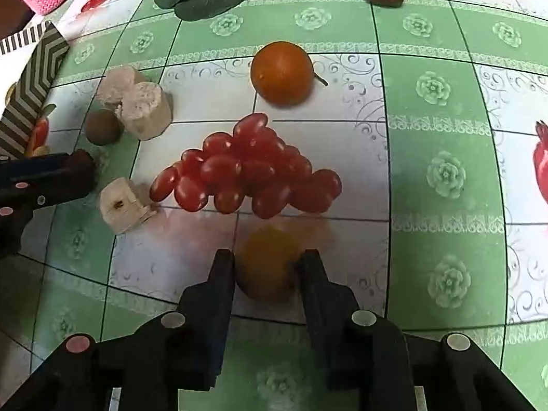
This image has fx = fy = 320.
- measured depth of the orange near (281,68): 13.9 centimeters
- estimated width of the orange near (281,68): 3.0 centimeters
